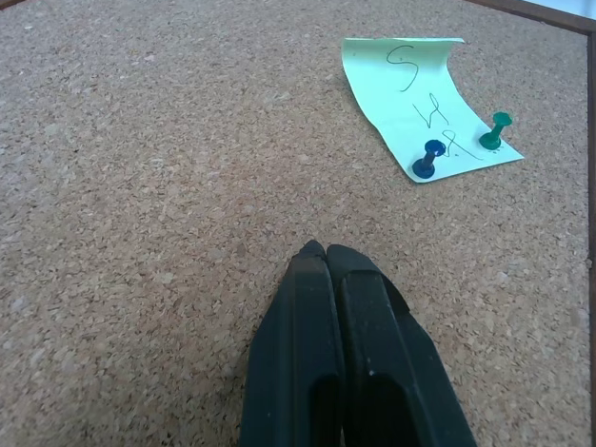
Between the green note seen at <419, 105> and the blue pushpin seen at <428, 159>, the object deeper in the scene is the green note.
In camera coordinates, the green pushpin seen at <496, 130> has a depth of 14.0 cm.
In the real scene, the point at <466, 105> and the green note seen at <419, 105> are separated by 2.2 cm, point to point.
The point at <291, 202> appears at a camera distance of 11.9 cm.
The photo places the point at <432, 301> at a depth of 10.3 cm.
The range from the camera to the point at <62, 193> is 11.2 cm.
